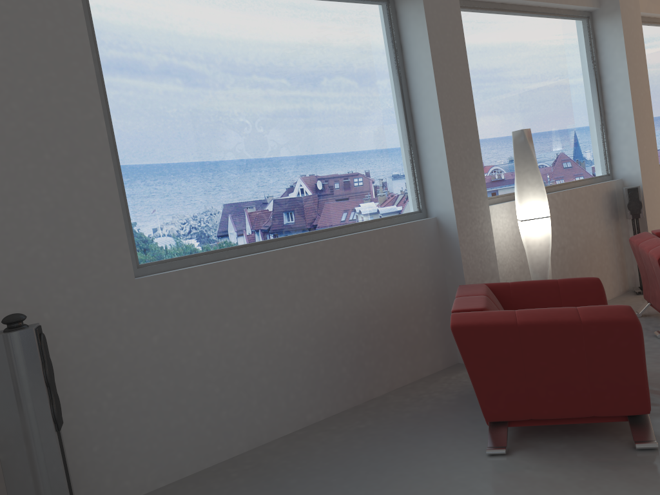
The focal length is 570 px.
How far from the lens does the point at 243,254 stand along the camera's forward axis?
3.72 meters

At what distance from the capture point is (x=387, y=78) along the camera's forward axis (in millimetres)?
4490

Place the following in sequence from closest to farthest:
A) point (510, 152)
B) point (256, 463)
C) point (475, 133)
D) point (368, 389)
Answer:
point (256, 463) → point (368, 389) → point (475, 133) → point (510, 152)

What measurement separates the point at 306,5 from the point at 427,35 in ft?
3.06

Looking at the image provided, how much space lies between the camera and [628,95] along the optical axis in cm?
591

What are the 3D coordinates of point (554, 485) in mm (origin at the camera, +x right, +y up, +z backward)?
(1030, -1089, -2620)

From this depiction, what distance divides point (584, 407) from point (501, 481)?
2.02ft

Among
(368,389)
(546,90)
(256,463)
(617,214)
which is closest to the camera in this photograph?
(256,463)

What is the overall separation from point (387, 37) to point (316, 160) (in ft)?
4.06

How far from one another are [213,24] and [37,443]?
264cm

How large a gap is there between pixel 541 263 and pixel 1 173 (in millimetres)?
3846

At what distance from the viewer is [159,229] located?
3446mm

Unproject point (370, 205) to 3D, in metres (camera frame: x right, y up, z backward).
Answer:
(0.31, 0.32, -4.35)

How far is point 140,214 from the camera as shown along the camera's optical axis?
339cm

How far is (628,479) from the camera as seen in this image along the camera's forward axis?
2.56 m

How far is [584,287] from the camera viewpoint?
3726mm

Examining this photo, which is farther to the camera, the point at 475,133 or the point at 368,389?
the point at 475,133

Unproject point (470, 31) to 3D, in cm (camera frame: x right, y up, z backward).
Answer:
(124, 190, -504)

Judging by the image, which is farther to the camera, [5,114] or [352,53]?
[352,53]

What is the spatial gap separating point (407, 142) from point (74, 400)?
3009 mm

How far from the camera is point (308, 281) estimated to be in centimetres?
387

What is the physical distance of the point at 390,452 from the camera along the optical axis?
3.23m

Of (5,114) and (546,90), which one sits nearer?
(5,114)
